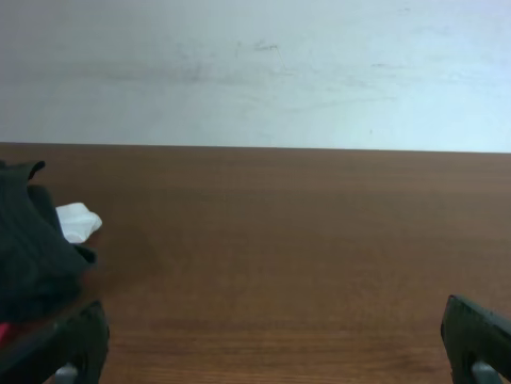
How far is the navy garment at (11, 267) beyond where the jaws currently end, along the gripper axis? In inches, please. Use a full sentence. Along where the gripper points, the separation between its tips and the navy garment is 5 inches.
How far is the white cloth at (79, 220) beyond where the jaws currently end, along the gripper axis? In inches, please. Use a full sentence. Along where the gripper points, the separation between its tips and the white cloth at (79, 220) is 10 inches.
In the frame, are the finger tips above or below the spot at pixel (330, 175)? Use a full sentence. The finger tips appear below the spot at pixel (330, 175) in the frame.
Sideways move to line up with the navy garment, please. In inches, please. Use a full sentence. Lining my fingers up with the navy garment takes a sideways move of 8 inches left.
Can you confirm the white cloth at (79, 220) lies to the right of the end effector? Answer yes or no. no
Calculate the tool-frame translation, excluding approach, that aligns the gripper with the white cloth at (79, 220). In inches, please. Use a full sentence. In the end effector's frame, pointing the fingers straight at the white cloth at (79, 220) calls for a shift of 9 inches left and 5 inches down.
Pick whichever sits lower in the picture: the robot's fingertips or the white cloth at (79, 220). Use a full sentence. The robot's fingertips are lower in the picture.
